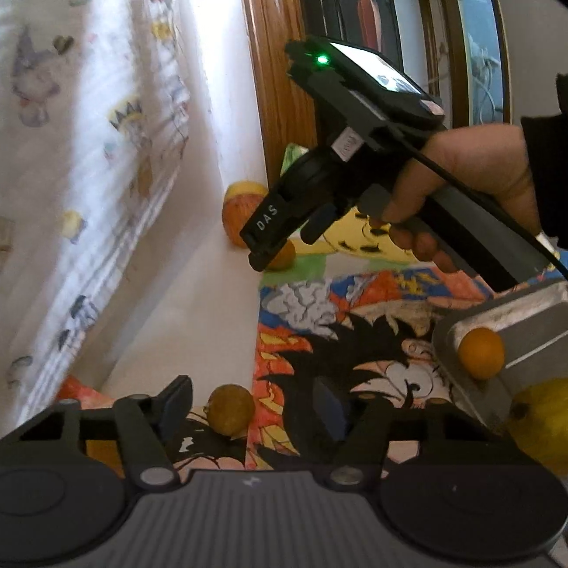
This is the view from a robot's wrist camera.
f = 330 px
The small brown round fruit seen at (231, 403) — how wide is it in reality, in millimetres? Roughly is fine. Format: JSON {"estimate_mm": 26}
How far does the yellow fruit seen at (481, 350) lie from the point of view of this shot, in millimetres? Roughly is fine. Format: JSON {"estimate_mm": 163}
Estimate how far from the lens the printed white blanket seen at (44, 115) is. (in millimetres) Roughly is fine. Format: JSON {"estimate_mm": 129}
